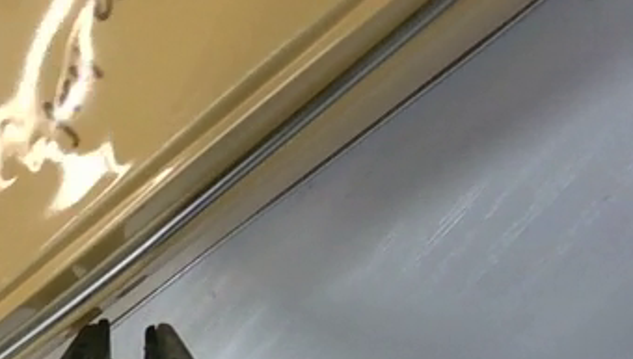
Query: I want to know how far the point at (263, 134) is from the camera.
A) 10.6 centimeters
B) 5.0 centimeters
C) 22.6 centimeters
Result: A
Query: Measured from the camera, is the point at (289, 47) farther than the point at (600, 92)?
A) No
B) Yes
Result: A
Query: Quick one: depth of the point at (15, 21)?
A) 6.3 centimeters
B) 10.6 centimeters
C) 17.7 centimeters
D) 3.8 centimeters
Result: B
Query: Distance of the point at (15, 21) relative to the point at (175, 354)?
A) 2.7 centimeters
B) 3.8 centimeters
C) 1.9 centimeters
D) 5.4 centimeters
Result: D
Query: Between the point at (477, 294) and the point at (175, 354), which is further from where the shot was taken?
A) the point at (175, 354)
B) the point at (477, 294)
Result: B
